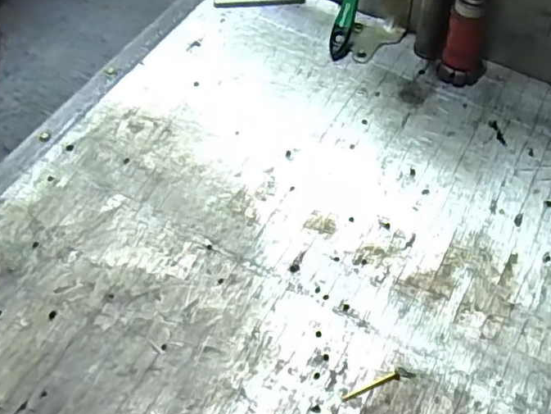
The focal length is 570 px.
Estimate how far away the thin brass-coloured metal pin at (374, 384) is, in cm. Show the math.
Endpoints: (341, 398), (398, 374)
Physical span: about 4.9 cm
Span in the image = sqrt((398 - 341)^2 + (398 - 374)^2) = 62 px
Distance = focal length * physical span / span in the image = 570 * 4.9 / 62 = 45.0 cm
